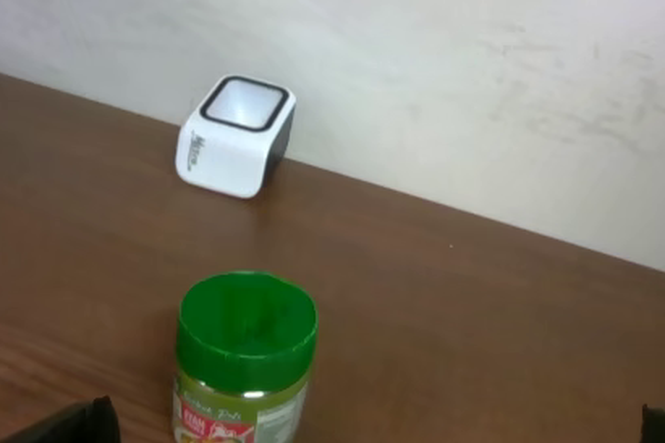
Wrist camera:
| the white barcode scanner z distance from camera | 20 inches |
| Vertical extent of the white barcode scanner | 3 inches |
